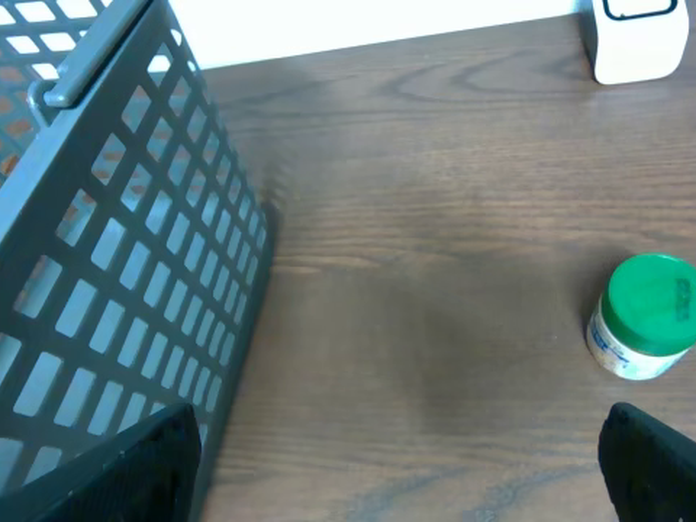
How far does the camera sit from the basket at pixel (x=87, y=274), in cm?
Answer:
23.9 centimeters
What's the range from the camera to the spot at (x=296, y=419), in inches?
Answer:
15.6 inches
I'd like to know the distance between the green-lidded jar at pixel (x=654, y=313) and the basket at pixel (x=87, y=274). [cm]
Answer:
32.2 centimeters
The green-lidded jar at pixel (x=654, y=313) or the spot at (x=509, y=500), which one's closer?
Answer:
the green-lidded jar at pixel (x=654, y=313)
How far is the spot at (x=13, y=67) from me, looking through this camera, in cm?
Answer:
40.3 centimeters
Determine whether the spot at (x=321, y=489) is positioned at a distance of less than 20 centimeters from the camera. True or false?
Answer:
false
